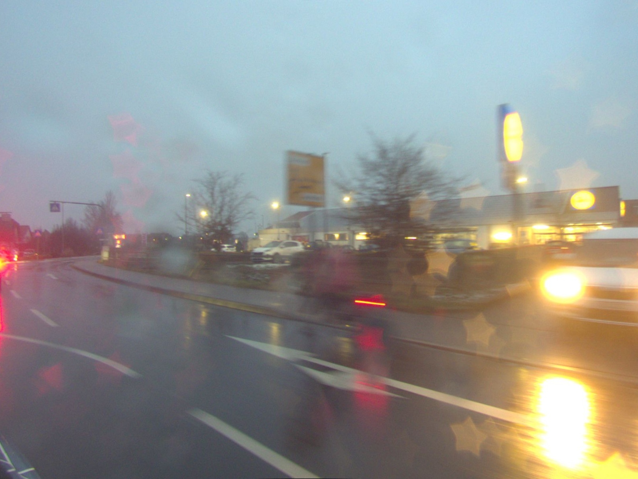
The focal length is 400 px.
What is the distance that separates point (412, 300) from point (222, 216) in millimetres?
23102

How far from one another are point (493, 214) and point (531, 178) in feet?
110

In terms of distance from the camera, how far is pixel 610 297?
604cm

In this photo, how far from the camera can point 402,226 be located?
53.0ft

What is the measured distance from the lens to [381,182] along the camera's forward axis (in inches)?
663

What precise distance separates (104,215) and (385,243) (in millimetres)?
34044

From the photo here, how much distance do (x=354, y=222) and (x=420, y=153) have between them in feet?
17.9

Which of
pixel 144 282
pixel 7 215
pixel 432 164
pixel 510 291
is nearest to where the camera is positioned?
pixel 510 291

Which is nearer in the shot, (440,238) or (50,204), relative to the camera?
(440,238)

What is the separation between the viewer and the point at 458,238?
1694 cm

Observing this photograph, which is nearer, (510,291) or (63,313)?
(63,313)

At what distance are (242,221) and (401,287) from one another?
75.6ft

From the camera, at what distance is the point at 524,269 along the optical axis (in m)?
11.3

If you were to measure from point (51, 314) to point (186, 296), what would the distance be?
3880 mm

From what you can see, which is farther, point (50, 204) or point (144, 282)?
point (50, 204)

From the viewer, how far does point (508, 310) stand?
8.36 m

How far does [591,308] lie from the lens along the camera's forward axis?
6.23m

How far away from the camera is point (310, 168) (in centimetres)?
1150

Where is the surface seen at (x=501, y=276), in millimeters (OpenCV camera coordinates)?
(4613, 910, 10168)

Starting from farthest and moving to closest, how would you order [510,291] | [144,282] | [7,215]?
[7,215] > [144,282] > [510,291]

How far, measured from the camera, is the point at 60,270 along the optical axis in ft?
149

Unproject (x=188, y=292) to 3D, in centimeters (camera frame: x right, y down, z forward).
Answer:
(-434, 170, 1313)

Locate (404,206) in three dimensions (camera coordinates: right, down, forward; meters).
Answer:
(3.65, -1.35, 17.12)
